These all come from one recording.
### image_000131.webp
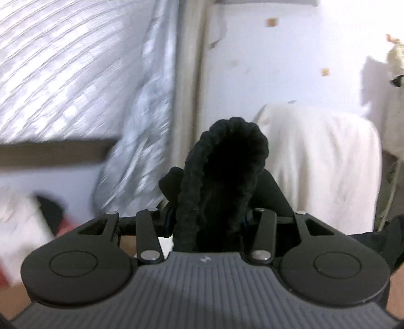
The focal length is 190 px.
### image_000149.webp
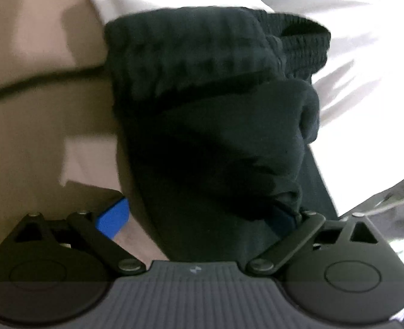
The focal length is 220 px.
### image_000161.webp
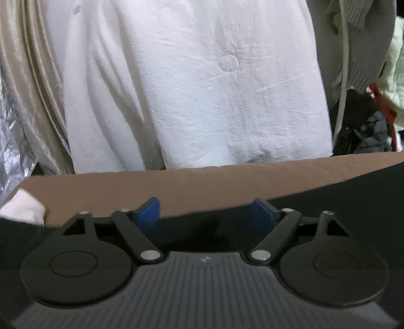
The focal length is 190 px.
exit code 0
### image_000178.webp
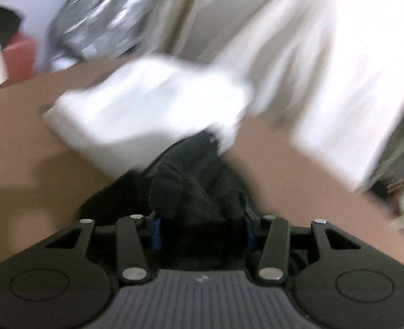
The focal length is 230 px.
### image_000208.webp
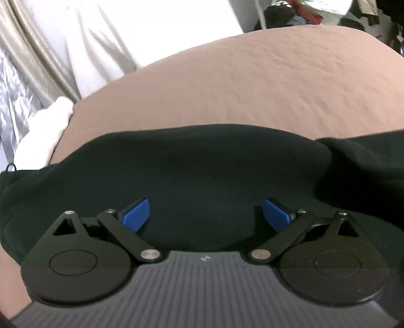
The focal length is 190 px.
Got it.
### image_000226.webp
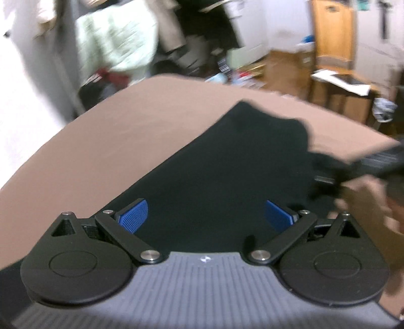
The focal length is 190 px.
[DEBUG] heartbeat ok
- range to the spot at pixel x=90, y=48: 762 millimetres
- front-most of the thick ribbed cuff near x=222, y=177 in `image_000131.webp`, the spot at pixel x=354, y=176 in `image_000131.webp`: The thick ribbed cuff near x=222, y=177 in `image_000131.webp`
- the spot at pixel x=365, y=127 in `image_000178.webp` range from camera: 773 millimetres
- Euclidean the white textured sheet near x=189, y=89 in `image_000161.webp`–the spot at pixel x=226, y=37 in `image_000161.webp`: 147 millimetres
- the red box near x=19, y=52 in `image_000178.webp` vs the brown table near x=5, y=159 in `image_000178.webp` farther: The red box
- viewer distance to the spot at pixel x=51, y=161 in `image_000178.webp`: 241 millimetres
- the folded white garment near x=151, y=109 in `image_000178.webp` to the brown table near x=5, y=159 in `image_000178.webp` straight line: 211 millimetres
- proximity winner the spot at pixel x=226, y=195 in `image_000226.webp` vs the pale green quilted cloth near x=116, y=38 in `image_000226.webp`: The spot at pixel x=226, y=195 in `image_000226.webp`
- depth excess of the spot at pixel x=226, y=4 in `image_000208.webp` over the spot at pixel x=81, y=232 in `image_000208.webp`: 501 millimetres
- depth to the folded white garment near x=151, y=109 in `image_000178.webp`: 311 millimetres
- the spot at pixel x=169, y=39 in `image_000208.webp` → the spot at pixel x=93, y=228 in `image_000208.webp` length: 734 millimetres
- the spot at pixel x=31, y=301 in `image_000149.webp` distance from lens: 39 millimetres
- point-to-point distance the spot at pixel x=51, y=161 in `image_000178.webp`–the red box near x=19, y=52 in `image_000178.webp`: 314 millimetres
